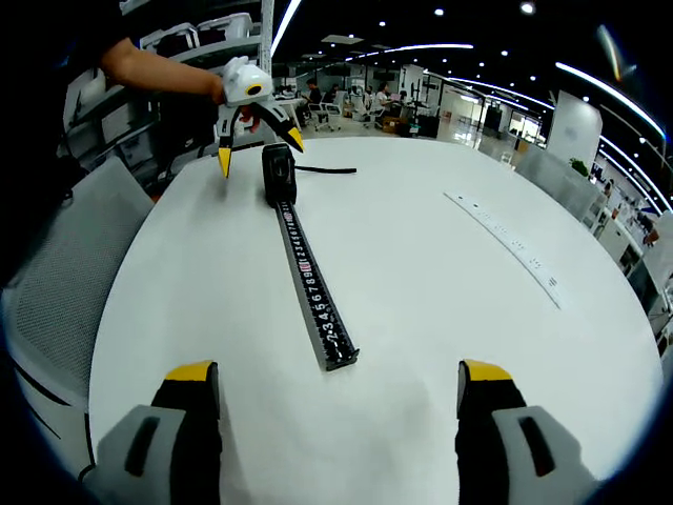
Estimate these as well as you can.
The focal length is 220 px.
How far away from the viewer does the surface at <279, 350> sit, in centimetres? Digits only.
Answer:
16.5
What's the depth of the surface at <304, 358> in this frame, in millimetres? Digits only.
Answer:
162
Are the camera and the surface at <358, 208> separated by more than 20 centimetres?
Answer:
Yes.
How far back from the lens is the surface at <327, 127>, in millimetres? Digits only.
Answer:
4182
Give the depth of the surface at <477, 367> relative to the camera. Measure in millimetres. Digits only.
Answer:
86
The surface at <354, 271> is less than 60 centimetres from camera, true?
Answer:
Yes.
